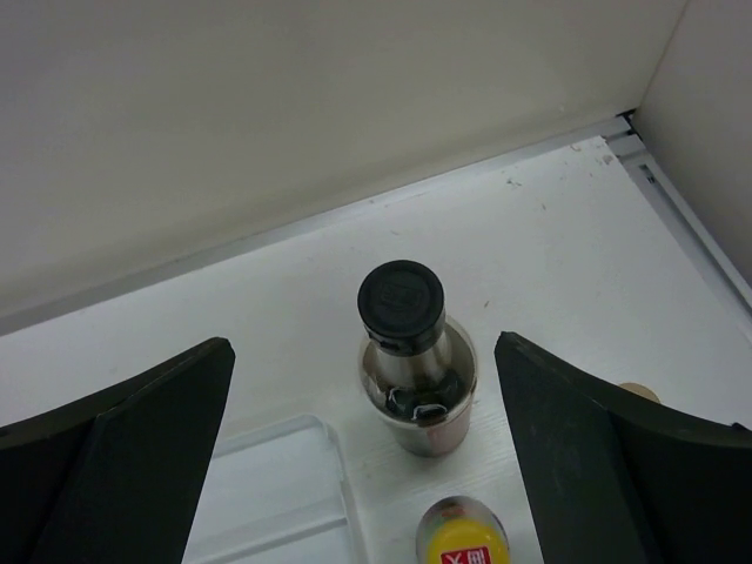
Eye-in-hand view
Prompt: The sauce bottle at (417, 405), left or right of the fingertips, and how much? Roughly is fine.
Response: The lateral shift required before the jaws line up with the sauce bottle at (417, 405) is 1 in to the right.

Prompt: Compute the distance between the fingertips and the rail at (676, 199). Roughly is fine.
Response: The straight-line distance between the gripper tips and the rail at (676, 199) is 18 in.

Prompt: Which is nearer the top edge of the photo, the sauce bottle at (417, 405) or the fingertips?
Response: The fingertips are nearer the top of the photo than the sauce bottle at (417, 405).

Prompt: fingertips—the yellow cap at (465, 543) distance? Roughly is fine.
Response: The separation between the fingertips and the yellow cap at (465, 543) measures 4 in.

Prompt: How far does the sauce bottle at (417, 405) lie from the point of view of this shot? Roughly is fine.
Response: The camera is separated from the sauce bottle at (417, 405) by 8 in.

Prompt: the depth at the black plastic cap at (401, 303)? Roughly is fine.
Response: The black plastic cap at (401, 303) lies at roughly 6 in from the camera.

